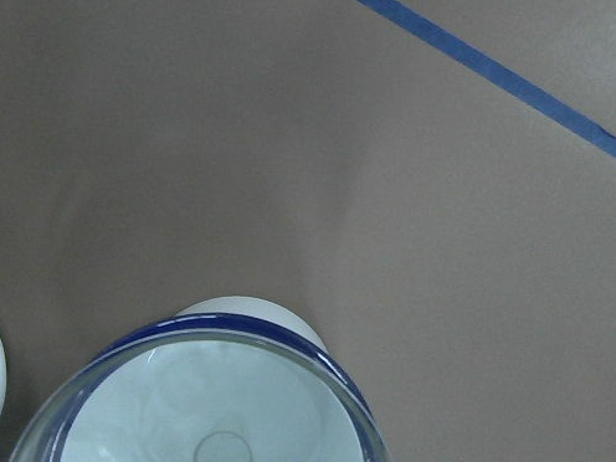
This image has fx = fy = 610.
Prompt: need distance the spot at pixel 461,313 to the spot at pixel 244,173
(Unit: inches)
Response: 5.0 in.

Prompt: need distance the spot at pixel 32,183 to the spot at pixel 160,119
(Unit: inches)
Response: 2.7 in.

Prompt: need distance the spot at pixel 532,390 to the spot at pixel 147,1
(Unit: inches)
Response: 10.6 in.

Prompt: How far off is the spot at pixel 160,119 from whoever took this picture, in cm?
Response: 29.9 cm.

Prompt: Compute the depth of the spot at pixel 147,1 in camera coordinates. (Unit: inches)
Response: 11.8 in.

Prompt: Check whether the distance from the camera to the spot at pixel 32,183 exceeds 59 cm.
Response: No.

